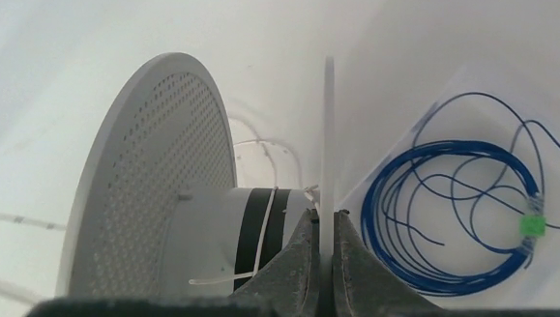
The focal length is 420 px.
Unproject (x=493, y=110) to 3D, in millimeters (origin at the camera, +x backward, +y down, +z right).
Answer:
(-348, -42, 189)

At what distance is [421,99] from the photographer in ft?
1.196

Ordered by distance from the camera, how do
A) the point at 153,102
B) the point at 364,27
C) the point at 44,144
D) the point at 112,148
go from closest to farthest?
the point at 112,148 < the point at 153,102 < the point at 364,27 < the point at 44,144

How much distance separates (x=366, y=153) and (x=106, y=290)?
0.274 metres

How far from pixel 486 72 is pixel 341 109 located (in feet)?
0.444

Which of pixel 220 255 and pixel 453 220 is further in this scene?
pixel 453 220

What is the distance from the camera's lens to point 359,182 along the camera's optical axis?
358 millimetres

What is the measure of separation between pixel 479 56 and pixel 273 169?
0.214 m

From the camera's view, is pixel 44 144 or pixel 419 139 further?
pixel 44 144

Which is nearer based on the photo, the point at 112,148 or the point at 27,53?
the point at 112,148

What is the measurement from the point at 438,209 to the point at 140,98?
269 mm

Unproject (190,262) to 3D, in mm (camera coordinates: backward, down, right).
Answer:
(-157, 38, -33)

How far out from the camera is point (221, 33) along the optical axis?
1.378ft

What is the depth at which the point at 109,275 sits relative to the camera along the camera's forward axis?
0.409 feet

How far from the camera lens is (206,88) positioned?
0.198 m

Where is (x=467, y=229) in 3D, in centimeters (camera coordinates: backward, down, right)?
(-32.6, 5.9, 15.5)

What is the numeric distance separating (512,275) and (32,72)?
488 millimetres

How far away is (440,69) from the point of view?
1.206 ft

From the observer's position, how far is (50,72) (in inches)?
17.62

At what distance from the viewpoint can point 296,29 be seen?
0.405 metres

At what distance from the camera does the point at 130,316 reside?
3.4 cm

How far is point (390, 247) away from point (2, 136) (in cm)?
38.6

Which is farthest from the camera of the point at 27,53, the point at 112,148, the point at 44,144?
the point at 27,53
